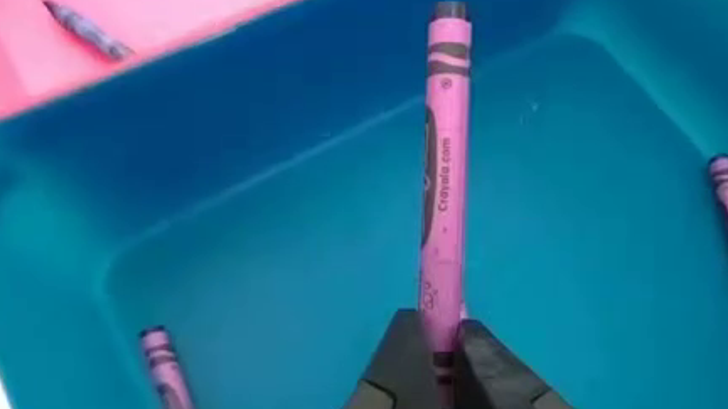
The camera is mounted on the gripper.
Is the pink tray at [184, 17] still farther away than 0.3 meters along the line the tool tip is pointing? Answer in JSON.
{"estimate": false}
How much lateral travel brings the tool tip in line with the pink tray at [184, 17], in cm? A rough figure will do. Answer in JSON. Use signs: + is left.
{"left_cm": 10}
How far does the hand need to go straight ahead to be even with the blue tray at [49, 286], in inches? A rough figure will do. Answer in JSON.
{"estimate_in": 2}
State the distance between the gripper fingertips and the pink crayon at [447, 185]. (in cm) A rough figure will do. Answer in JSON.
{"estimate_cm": 3}
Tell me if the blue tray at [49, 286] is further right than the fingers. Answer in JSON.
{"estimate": false}
